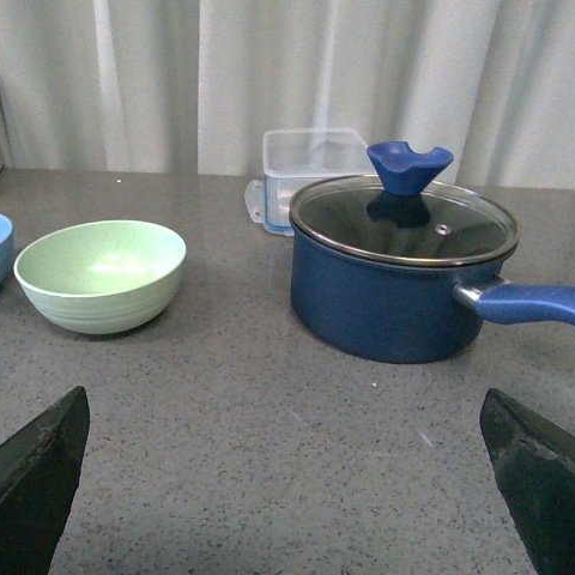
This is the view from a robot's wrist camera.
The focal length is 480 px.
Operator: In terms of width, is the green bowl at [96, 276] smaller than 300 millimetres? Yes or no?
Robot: Yes.
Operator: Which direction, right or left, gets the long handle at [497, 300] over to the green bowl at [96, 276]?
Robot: Left.
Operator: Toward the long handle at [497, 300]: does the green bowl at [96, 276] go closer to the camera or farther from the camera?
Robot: Closer.
